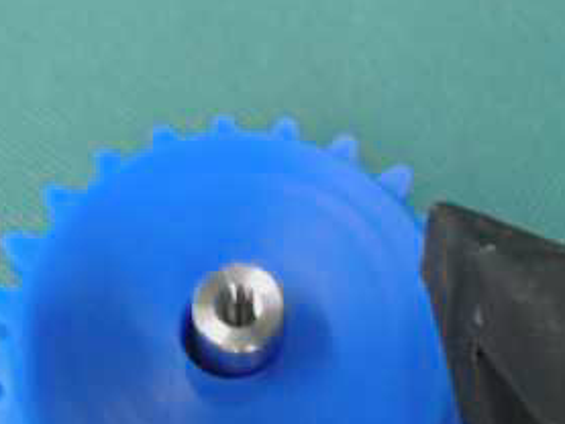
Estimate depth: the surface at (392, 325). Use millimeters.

174

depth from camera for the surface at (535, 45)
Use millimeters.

244

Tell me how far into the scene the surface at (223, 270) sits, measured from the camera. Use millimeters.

169

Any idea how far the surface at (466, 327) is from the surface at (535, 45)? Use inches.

4.4

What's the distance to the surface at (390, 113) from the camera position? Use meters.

0.238

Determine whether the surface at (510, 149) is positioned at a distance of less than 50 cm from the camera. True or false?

True

